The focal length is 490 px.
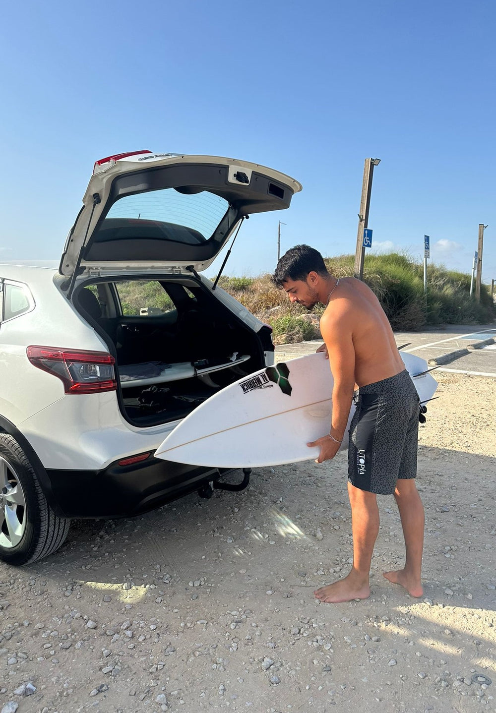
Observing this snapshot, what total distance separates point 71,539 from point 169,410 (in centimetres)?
101

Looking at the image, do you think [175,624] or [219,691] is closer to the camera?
[219,691]

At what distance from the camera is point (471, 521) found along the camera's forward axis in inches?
129

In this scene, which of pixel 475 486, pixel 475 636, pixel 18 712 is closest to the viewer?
pixel 18 712

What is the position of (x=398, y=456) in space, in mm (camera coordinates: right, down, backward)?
(736, 491, -2385)

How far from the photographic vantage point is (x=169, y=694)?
6.32 feet

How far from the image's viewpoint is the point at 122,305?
14.7 ft

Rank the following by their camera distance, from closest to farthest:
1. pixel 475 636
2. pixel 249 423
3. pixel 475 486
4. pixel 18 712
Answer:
pixel 18 712
pixel 475 636
pixel 249 423
pixel 475 486

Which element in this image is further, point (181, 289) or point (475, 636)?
point (181, 289)

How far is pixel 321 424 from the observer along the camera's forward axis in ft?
9.62

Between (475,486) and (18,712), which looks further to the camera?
(475,486)

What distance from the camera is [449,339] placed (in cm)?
1263

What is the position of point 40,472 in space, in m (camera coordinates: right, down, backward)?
(-1.05, 0.59, -2.47)

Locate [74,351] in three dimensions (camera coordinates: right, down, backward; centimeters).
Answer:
(-85, -2, -239)

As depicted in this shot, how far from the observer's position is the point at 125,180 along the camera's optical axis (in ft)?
7.86

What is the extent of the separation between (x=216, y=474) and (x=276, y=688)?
43.1 inches

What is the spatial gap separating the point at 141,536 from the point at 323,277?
6.38 feet

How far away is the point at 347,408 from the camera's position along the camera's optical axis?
2412 millimetres

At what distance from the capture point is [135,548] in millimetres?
2926

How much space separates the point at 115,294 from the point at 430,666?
3.61 meters

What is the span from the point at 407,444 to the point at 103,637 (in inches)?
67.8

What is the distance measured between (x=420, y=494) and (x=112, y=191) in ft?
9.75

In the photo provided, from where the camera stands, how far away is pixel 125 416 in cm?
250
